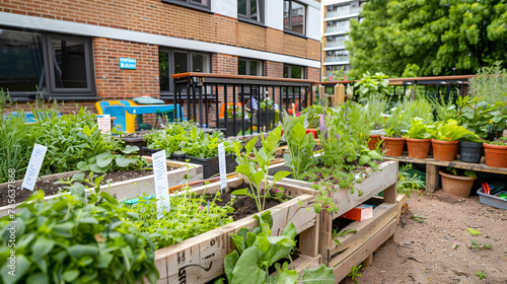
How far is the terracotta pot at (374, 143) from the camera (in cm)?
385.5
